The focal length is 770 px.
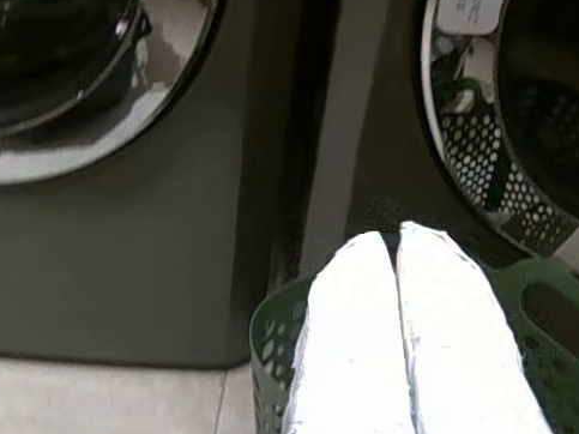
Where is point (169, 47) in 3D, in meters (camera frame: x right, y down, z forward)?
(-0.109, -0.155, 0.745)

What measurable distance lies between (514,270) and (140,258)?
16.64 inches

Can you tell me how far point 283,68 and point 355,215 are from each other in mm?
170

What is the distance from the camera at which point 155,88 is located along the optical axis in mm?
773

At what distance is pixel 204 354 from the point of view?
1.028 metres

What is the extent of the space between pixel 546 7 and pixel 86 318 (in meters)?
0.640

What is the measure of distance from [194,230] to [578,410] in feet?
1.492

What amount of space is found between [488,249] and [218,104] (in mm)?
317

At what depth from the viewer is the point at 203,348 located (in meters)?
1.020

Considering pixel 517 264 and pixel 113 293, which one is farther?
pixel 113 293

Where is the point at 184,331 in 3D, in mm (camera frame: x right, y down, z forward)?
(-133, 147, 999)

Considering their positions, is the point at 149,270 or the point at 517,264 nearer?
the point at 517,264

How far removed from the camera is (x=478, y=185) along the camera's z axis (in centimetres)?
77.3

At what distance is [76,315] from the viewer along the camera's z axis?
0.978m

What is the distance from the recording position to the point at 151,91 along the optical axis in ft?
2.542

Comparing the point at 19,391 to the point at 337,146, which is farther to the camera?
the point at 19,391

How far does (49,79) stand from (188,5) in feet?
0.536

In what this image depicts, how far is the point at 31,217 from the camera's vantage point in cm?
88.2

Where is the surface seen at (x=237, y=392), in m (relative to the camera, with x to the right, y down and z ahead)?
(-0.067, 0.235, 1.035)

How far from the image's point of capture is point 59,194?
86.2 cm

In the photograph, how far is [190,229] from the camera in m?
0.891
